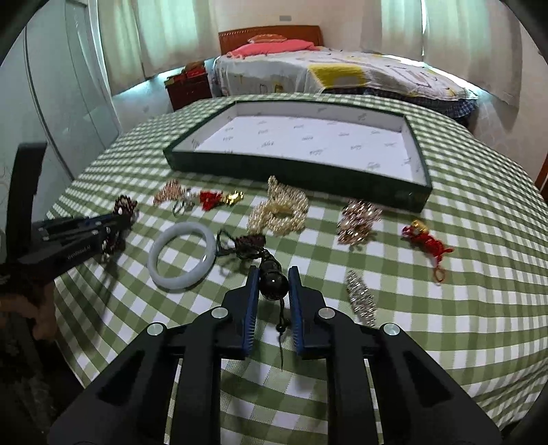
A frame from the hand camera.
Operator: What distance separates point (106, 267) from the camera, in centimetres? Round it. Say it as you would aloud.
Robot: seventeen centimetres
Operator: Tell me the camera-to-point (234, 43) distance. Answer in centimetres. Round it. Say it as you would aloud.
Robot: one hundred seventy-seven centimetres
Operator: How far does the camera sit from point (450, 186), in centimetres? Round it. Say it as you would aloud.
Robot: twenty centimetres
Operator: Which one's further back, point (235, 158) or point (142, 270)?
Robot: point (235, 158)
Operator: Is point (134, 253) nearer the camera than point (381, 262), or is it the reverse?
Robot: point (381, 262)
